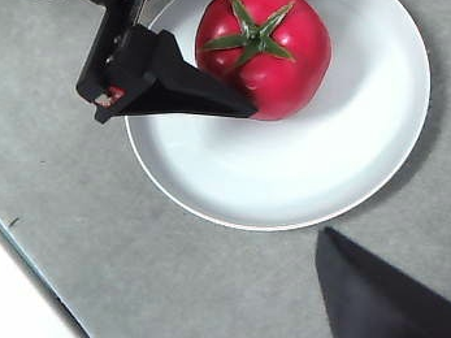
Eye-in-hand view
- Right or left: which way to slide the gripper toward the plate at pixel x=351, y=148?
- Right, no doubt.
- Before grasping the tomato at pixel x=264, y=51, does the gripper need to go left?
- No.
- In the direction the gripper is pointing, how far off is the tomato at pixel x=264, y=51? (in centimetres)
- Around 20.5 cm forward.
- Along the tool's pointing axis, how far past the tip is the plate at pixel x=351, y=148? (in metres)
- Around 0.207 m forward.
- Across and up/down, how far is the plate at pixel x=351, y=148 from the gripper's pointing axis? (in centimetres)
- It's 11.6 cm right and 7.5 cm down in the gripper's frame.
